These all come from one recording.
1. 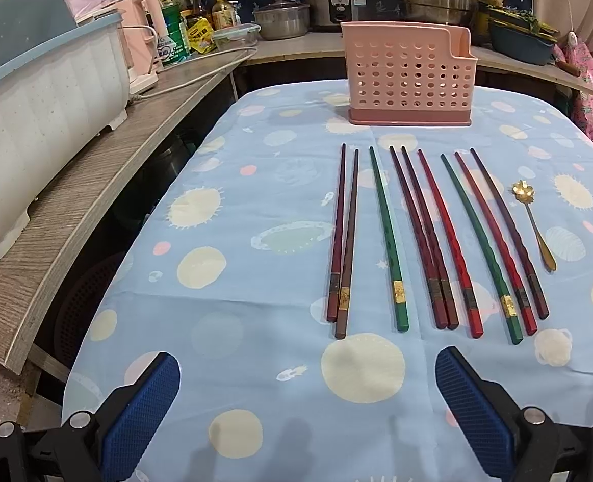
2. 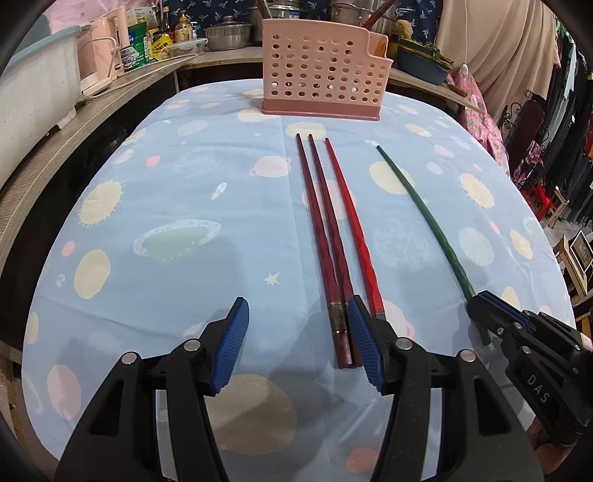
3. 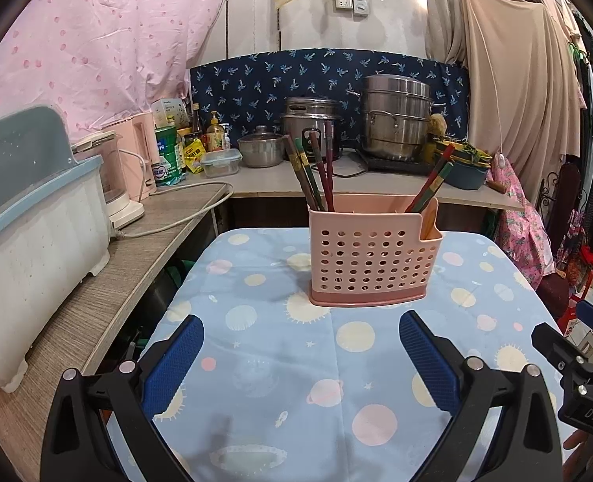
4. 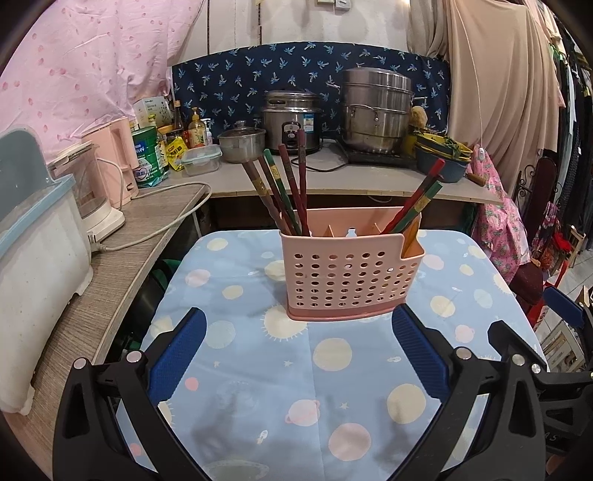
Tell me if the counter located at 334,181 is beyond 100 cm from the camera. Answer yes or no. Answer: no
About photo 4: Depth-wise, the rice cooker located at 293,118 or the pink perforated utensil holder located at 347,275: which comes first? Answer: pink perforated utensil holder
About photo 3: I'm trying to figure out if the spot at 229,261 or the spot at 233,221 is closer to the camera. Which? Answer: spot at 229,261
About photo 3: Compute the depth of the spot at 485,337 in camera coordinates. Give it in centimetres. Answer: 24.7
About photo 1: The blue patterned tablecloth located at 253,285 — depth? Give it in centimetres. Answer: 24.9
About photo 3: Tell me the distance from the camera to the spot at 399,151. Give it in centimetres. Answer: 79.0
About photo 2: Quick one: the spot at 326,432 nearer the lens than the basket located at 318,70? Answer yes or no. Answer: yes
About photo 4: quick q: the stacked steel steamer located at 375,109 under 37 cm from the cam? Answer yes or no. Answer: no
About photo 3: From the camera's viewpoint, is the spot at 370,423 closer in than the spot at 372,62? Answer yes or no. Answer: yes
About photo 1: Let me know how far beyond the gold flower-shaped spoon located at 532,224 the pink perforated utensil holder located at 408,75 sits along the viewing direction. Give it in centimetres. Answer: 10.9
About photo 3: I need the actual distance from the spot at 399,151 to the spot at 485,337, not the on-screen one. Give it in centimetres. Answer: 72.4
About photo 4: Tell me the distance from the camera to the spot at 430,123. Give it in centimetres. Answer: 89.4
